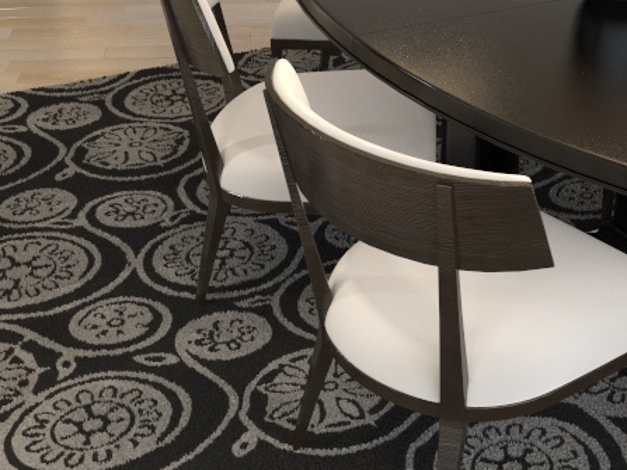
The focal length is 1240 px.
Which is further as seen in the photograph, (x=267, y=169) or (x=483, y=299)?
(x=267, y=169)

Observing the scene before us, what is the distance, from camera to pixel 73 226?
3.29 metres

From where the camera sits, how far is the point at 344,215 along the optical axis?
2.00 meters

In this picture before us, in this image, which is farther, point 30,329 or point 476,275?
point 30,329

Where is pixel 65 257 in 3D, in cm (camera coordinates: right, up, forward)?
(-61, -6, 317)

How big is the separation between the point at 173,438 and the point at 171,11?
863 mm

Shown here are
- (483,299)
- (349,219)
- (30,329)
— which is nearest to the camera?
(349,219)

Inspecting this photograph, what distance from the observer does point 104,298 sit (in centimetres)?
299

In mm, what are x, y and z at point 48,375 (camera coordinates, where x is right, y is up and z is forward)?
(-562, -301, 2738)

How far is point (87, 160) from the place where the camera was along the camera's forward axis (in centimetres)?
362

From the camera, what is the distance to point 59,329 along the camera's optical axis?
2890 millimetres

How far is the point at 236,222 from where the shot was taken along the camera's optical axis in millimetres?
3281

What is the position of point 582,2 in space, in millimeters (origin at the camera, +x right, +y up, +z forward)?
(551, 478, 2505)

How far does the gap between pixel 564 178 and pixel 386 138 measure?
2.97ft

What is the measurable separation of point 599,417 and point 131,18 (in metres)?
2.73

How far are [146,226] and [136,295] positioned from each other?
33cm

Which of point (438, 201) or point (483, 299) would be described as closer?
point (438, 201)

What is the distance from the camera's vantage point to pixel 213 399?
2.64 meters

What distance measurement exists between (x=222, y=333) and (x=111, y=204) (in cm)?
70

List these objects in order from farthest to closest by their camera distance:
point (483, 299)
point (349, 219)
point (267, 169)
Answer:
1. point (267, 169)
2. point (483, 299)
3. point (349, 219)

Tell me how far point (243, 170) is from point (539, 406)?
940mm

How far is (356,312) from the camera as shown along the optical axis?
223cm

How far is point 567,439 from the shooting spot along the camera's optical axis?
2.46m
